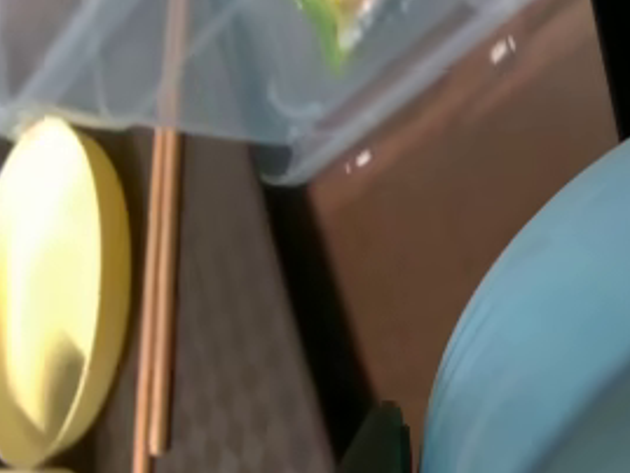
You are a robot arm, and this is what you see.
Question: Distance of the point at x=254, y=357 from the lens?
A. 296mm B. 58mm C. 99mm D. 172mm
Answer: A

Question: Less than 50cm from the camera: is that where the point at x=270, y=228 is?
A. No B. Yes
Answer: B

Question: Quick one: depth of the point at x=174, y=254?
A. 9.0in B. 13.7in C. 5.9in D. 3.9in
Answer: B

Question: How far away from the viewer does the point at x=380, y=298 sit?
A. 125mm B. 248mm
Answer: B

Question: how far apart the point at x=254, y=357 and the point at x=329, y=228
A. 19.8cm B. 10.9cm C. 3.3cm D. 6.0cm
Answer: D

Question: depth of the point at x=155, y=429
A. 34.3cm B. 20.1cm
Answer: A

